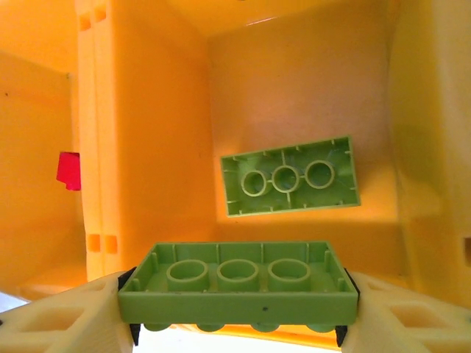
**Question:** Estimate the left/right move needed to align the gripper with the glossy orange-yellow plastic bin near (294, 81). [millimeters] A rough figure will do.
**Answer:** For the glossy orange-yellow plastic bin near (294, 81): 32 millimeters to the right.

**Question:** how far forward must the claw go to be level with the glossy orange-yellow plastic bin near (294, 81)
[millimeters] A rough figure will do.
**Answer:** Around 98 millimeters forward.

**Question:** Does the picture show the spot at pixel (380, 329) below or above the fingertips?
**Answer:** The spot at pixel (380, 329) appears below the fingertips in the picture.

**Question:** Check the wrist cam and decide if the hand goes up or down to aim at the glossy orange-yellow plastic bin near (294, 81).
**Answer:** Shift up, then it points at the glossy orange-yellow plastic bin near (294, 81).

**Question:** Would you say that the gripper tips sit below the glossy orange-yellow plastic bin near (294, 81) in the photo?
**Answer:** Yes.

